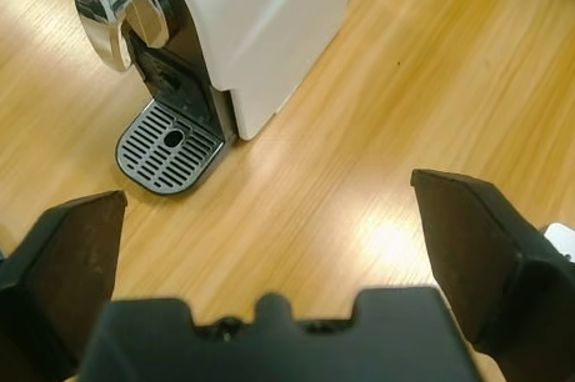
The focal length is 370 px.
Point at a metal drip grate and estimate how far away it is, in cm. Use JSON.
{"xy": [164, 152], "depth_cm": 33.7}
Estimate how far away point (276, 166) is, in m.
0.359
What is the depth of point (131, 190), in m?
0.355
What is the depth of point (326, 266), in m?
0.333
